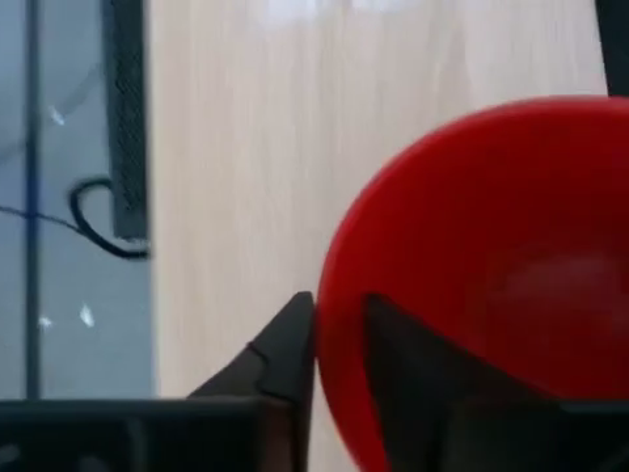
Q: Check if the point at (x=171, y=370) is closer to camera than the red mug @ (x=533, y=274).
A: No
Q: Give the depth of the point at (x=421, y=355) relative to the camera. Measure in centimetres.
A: About 7.1 cm
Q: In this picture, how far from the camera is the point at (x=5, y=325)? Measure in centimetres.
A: About 137.8 cm
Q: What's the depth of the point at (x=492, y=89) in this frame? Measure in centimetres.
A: About 16.2 cm
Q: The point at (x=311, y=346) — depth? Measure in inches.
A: About 3.1 in
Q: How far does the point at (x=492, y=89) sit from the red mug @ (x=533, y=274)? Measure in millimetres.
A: About 74 mm
